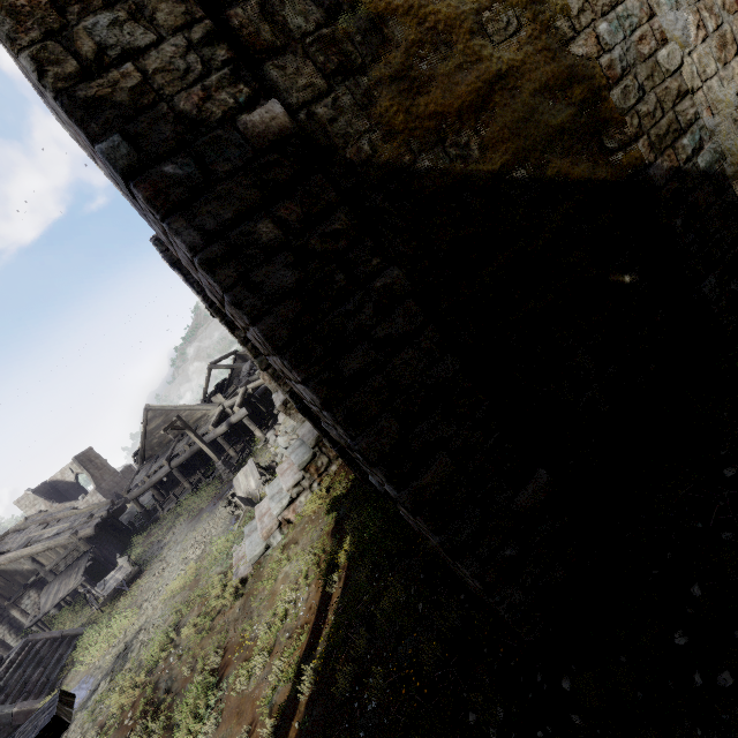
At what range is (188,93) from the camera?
2805 millimetres

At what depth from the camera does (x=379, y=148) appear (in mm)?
3607

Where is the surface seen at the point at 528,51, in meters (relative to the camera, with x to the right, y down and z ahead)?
(1.78, -3.54, 4.11)

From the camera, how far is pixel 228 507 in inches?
632

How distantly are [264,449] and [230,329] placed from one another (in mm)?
16330

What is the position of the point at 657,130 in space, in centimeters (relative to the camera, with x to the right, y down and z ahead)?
(346, -286, 443)

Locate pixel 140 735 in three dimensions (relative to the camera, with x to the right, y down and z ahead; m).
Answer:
(-5.43, 8.68, 8.75)

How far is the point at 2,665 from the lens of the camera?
1416 cm

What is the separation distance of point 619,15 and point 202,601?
15.8 metres

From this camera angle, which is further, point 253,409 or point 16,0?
point 253,409

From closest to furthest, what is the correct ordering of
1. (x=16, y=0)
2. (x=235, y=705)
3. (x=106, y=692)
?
1. (x=16, y=0)
2. (x=235, y=705)
3. (x=106, y=692)

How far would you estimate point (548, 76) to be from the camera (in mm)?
4207

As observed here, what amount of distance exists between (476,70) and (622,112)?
5.84 feet

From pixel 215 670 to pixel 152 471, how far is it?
19.3 m

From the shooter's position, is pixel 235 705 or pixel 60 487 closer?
pixel 235 705

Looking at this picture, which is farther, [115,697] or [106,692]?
[106,692]

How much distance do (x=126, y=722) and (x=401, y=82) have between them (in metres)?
14.2

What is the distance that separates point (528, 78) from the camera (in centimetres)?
412

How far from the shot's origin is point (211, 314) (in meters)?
8.50

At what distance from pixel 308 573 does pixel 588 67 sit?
34.7ft

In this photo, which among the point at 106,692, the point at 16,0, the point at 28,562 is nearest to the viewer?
the point at 16,0

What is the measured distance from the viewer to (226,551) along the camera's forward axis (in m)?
13.4

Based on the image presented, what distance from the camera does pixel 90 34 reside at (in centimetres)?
260
